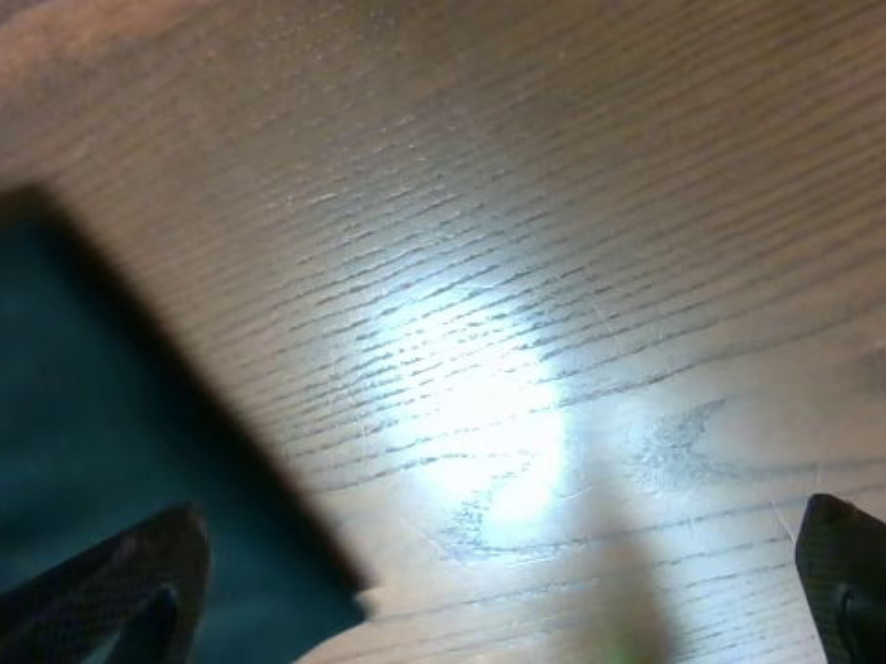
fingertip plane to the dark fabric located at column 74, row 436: 12.2 cm
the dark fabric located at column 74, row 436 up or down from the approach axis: Down
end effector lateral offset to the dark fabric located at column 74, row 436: Left by 16.8 cm
